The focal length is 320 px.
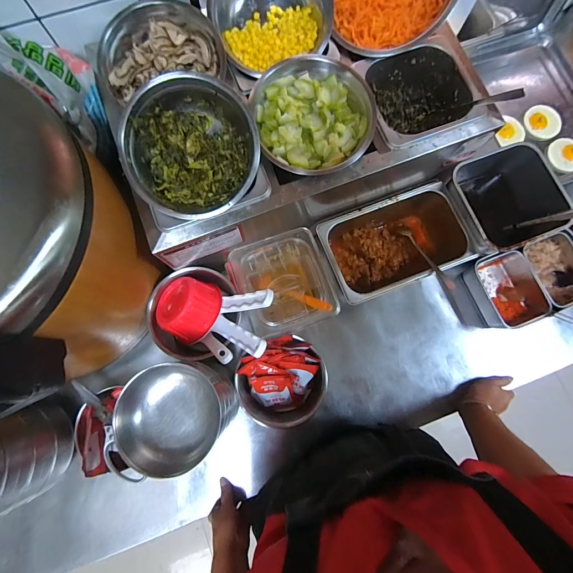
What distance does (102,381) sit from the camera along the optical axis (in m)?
0.614

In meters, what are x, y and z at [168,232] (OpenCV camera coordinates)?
(-0.168, -0.077, 0.455)

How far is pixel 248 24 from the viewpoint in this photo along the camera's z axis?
0.518m

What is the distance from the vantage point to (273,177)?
475 mm

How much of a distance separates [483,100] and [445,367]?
46.5 cm

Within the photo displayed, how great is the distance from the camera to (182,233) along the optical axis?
457 mm

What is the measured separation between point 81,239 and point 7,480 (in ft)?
1.156

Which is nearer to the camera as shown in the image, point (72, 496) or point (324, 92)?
point (324, 92)

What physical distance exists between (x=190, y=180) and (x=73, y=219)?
0.175 m

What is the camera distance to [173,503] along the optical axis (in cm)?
58.1

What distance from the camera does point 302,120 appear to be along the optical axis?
1.642 ft

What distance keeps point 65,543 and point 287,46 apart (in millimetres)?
926

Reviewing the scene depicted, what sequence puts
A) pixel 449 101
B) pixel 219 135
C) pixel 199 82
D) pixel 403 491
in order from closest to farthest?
pixel 403 491
pixel 199 82
pixel 219 135
pixel 449 101

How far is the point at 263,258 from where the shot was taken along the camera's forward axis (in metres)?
0.576

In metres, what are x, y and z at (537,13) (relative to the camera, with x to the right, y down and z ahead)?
(0.618, -0.672, 0.802)

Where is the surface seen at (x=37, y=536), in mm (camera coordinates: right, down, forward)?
(-437, 438, 560)

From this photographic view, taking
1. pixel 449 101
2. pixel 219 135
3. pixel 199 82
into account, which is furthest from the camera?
pixel 449 101

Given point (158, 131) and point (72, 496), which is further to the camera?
point (72, 496)

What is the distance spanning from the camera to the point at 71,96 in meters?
0.513

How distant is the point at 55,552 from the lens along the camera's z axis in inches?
21.98

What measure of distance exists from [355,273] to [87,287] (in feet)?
1.476

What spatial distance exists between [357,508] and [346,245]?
1.508ft
